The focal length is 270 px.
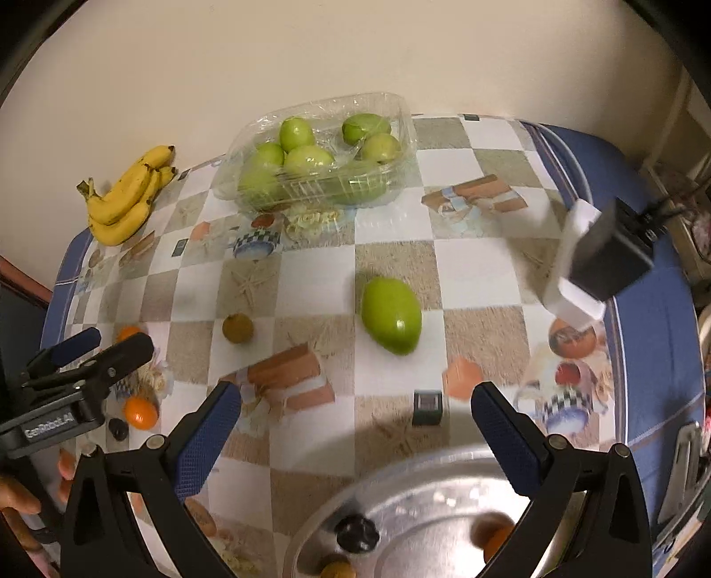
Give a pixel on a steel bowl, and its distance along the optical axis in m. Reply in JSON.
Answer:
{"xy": [400, 489], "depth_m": 0.151}

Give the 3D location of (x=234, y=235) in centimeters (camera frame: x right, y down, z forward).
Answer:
(-12.7, -7.4, 26.2)

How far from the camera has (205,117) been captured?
271mm

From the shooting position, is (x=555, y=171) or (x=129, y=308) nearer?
(x=555, y=171)

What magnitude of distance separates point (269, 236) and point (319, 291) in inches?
3.28

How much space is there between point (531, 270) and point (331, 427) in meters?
0.203

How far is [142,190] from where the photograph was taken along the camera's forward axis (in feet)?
0.969

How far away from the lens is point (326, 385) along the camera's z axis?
194 millimetres

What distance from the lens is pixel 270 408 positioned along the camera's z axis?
0.641 ft

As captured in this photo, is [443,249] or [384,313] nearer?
[384,313]

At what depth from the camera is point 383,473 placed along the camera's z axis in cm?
13.7

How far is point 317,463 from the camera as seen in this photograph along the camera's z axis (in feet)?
0.574

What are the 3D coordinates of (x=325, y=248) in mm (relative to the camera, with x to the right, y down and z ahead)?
(-26, -50, 234)

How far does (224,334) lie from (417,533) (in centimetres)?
21.6

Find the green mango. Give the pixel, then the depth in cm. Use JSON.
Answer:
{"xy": [391, 316], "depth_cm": 17.0}

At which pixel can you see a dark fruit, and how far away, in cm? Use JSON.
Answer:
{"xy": [356, 531], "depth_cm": 13.5}

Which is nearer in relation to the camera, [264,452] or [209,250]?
[264,452]

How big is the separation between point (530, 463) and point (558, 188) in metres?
0.286

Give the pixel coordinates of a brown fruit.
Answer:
(338, 569)

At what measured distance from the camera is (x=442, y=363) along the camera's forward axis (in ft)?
0.603

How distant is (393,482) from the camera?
5.61 inches
